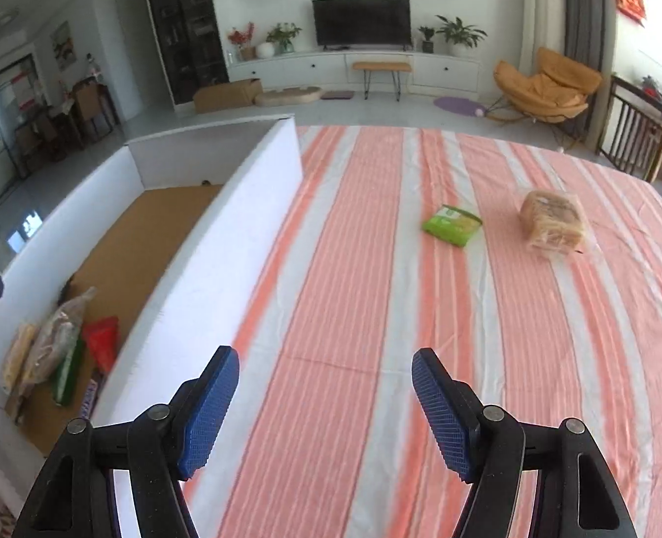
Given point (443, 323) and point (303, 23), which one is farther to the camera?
point (303, 23)

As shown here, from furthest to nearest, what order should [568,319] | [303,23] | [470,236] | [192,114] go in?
[192,114], [303,23], [470,236], [568,319]

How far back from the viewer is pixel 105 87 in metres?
2.558

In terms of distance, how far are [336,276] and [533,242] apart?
236 millimetres

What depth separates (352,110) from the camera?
2073 millimetres

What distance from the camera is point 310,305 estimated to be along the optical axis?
0.880ft

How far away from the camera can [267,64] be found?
2.336 m

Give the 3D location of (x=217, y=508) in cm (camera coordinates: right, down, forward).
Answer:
(-7.7, 16.5, 15.1)

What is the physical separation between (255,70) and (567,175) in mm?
2863

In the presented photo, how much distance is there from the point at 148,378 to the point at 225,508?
0.109 m

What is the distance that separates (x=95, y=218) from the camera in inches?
13.57

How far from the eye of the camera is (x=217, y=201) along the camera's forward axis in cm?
21.7

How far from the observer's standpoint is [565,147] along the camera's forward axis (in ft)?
5.209

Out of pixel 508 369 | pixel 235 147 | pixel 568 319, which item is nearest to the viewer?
pixel 508 369

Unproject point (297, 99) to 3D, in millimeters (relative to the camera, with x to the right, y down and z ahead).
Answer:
(-272, -1419, 2266)

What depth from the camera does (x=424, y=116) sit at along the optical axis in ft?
6.294

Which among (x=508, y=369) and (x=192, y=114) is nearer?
(x=508, y=369)

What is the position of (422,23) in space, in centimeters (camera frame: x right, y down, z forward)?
(81.3, -212.1, 191.5)

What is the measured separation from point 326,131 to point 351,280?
370 mm

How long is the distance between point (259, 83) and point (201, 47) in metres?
0.806

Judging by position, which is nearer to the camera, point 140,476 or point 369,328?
point 140,476

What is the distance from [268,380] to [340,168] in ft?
1.049

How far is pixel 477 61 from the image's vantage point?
194.3cm
